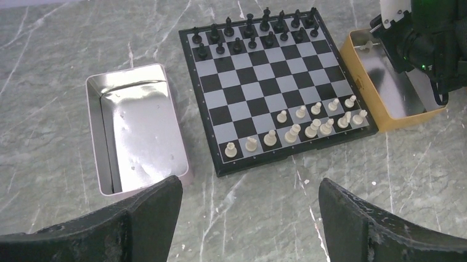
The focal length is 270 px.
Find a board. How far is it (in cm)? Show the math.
Pixel: (263, 80)
Edge pixels: (197, 104), (344, 64)
Apparent size = √((344 - 197)² + (104 - 64)²) = 152 px
Real size ≈ 28.0 cm
Depth = focal length · real size / apparent size = 270 · 28.0 / 152 = 49.7 cm
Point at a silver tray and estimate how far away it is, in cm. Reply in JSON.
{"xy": [140, 153], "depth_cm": 40.8}
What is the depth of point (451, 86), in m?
0.32
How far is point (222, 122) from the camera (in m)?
0.43
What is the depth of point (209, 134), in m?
0.42
